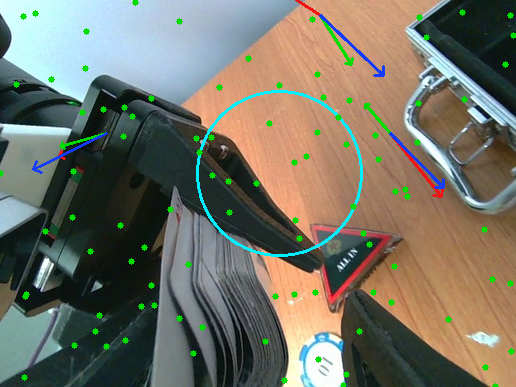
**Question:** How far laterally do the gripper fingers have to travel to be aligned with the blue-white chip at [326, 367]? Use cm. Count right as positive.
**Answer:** +4.2

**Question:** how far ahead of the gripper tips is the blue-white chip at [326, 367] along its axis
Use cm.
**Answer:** 5.7

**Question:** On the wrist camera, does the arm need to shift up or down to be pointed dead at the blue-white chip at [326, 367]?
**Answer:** down

